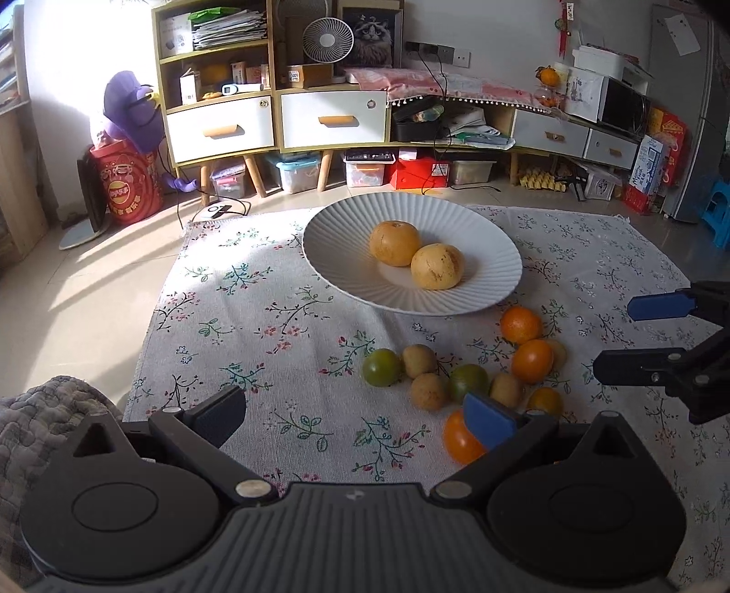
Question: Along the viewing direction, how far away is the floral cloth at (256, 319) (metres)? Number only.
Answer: 0.275

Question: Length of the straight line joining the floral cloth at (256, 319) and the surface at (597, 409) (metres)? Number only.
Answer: 0.290

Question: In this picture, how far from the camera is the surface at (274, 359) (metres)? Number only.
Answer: 0.245

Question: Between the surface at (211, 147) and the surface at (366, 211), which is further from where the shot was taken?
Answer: surface at (211, 147)

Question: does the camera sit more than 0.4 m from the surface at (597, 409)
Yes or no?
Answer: No

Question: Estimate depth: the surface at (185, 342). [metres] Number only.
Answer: 0.253

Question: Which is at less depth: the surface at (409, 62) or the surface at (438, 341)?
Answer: surface at (438, 341)

